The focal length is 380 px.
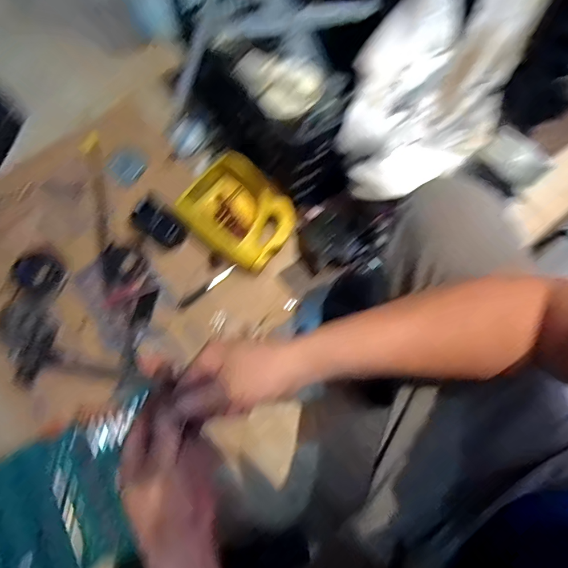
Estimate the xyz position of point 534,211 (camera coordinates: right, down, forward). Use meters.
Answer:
(0.668, -0.194, 1.009)

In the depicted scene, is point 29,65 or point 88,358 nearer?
point 88,358

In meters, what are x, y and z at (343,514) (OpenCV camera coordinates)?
(0.107, 0.415, 0.681)

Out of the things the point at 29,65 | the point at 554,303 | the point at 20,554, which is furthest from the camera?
the point at 29,65

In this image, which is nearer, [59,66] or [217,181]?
[217,181]

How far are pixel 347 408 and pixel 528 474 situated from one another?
0.391 m

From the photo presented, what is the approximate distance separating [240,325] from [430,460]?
479 mm

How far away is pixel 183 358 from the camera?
78.4 cm

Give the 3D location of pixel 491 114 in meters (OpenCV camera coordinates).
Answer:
(0.534, -0.435, 0.973)

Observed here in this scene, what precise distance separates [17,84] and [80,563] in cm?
114.2

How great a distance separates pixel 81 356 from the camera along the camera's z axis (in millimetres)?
797

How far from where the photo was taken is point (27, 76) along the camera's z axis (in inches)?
40.31

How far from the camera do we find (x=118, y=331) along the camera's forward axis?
82.7 cm

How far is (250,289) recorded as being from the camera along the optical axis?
83.4 cm

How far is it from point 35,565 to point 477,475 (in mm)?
732

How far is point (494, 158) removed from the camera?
836mm

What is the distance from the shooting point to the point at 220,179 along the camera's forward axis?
87.2 cm

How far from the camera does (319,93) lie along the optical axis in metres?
0.713

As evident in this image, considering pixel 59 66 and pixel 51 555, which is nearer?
pixel 51 555

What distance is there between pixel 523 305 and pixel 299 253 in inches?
22.73

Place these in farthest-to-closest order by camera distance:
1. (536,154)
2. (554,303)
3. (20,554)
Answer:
(536,154), (20,554), (554,303)

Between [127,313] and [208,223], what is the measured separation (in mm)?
271

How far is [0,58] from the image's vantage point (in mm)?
982
